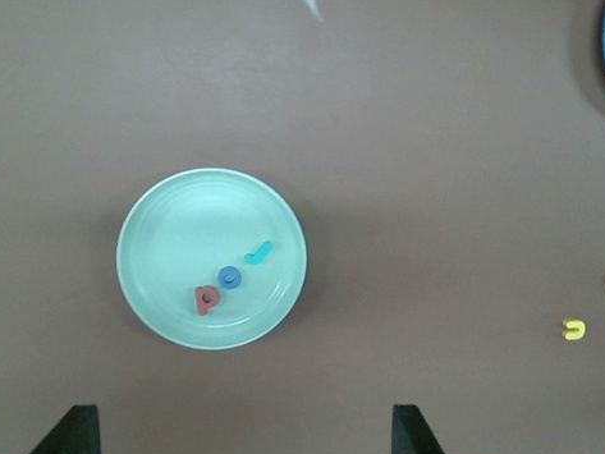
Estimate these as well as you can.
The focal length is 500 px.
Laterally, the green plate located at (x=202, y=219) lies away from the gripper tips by 0.072m to the left.
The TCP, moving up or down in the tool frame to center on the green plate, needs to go 0.039m up.
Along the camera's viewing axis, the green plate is 0.532m out.
